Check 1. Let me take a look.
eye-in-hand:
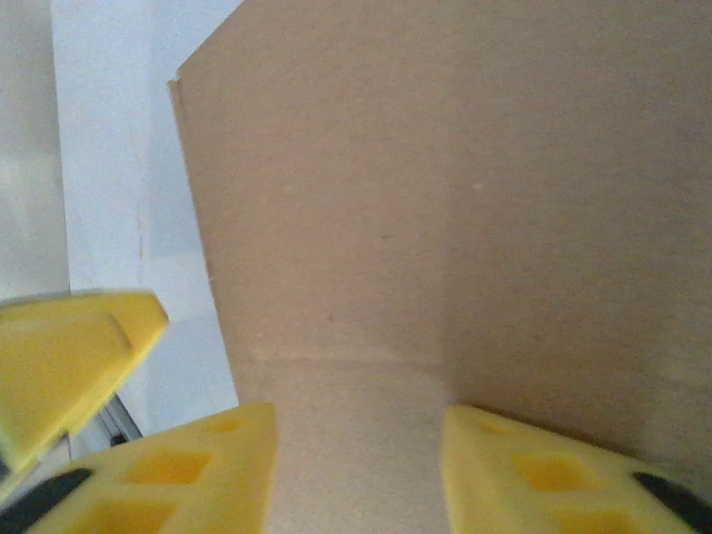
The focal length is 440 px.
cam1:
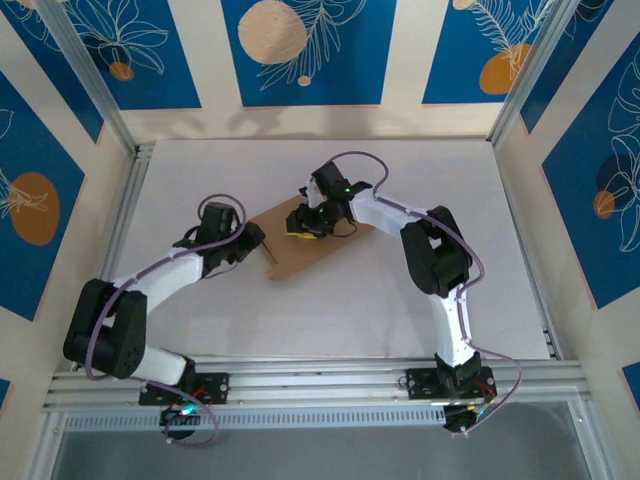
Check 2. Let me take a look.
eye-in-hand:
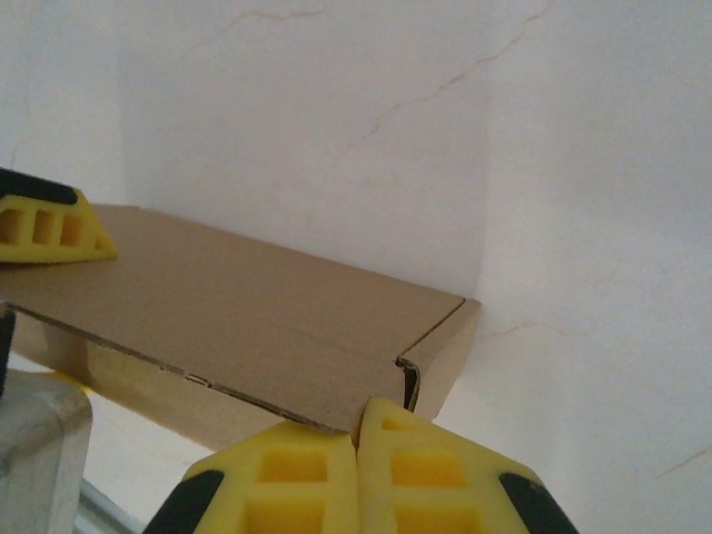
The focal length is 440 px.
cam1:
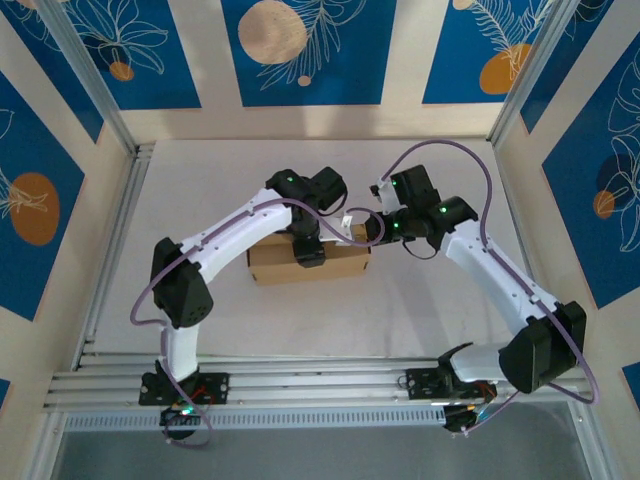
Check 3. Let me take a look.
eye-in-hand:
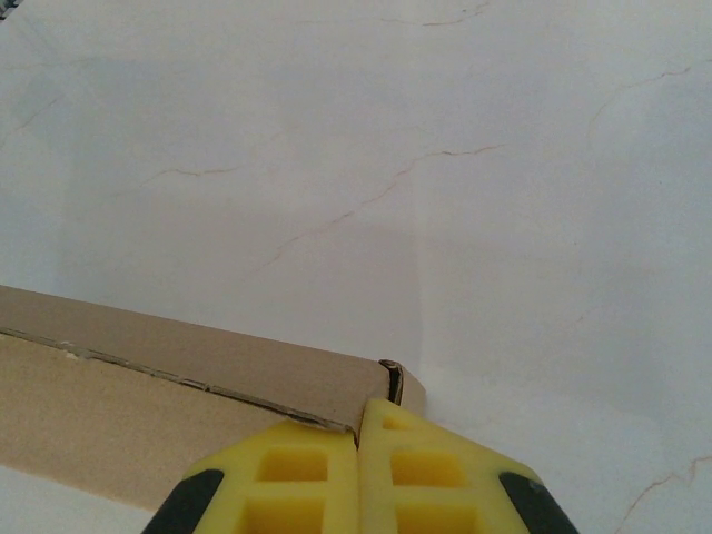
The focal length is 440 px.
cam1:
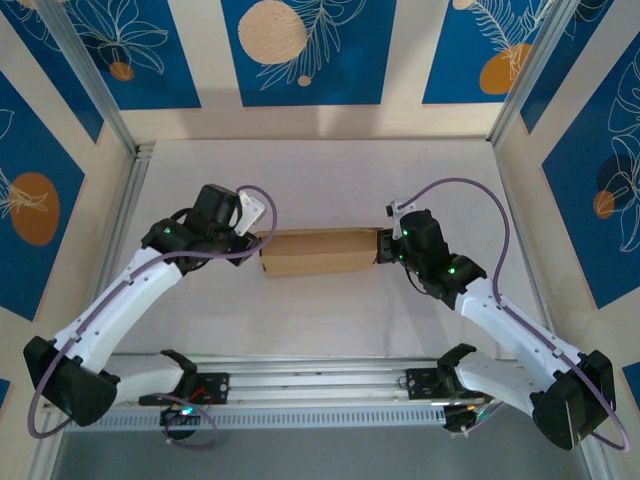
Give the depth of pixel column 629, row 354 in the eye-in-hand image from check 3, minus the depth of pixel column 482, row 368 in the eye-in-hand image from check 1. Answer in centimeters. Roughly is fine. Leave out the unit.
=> 17
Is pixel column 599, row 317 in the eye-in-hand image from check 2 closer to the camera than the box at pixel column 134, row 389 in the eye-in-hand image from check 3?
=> No
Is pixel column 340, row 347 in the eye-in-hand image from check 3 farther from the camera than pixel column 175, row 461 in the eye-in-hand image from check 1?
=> Yes
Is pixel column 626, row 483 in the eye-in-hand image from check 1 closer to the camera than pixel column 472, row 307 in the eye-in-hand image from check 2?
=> Yes
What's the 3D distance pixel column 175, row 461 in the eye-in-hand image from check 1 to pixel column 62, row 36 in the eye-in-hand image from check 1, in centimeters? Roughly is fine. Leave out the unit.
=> 45
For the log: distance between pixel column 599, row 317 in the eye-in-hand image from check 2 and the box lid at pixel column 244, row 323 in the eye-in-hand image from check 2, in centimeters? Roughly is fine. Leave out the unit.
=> 21
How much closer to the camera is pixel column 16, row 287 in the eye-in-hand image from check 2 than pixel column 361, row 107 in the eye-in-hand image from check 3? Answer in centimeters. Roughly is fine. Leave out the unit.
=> 28
